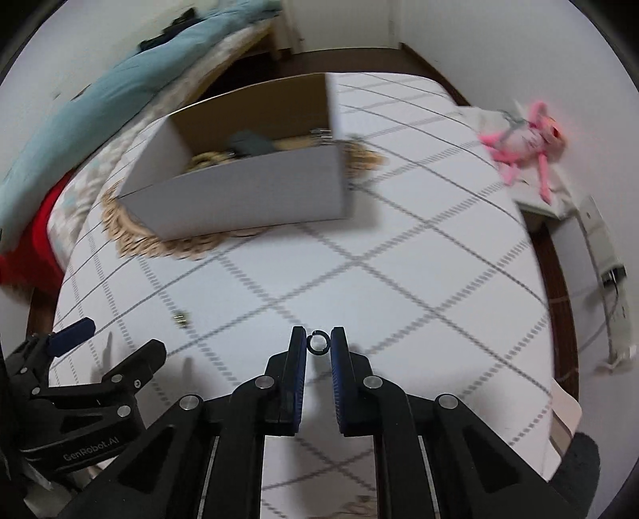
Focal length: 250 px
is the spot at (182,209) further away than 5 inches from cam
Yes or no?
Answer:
Yes.
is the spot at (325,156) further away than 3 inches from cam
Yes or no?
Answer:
Yes.
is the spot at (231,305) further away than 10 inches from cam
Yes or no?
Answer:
No.
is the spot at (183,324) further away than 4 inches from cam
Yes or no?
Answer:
Yes.
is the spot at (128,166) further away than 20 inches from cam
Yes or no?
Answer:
No.
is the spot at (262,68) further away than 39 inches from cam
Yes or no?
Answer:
Yes.
